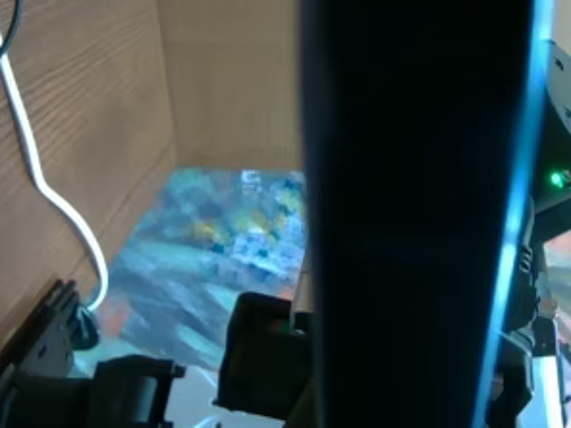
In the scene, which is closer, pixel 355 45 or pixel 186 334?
pixel 355 45

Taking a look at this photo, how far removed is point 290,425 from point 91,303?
0.743 m

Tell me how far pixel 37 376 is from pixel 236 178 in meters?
0.549

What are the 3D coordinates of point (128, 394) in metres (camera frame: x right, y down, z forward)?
(-0.121, 0.141, 0.522)

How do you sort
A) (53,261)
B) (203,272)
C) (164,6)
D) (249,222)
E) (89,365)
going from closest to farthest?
(53,261)
(89,365)
(164,6)
(249,222)
(203,272)

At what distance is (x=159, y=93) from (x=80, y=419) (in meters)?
0.546

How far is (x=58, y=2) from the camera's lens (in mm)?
664

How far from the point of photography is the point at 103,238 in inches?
31.45

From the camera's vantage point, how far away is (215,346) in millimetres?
1270

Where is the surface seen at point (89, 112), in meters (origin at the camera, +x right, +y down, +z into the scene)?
(-0.221, -0.117, 0.745)

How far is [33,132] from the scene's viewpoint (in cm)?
63.1

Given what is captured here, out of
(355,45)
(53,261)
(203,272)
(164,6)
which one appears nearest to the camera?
(355,45)

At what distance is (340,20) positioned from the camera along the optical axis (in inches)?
1.61

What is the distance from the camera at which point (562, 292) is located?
1.116m

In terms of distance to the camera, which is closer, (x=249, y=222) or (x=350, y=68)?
(x=350, y=68)

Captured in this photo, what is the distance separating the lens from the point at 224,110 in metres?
1.013

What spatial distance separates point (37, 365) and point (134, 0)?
19.04 inches

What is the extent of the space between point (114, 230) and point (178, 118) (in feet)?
0.883

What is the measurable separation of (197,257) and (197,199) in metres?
0.120

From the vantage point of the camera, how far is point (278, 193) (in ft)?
3.521

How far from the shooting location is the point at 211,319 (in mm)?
1236

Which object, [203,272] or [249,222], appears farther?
[203,272]

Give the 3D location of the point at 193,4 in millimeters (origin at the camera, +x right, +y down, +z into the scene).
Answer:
(-133, -310, 931)
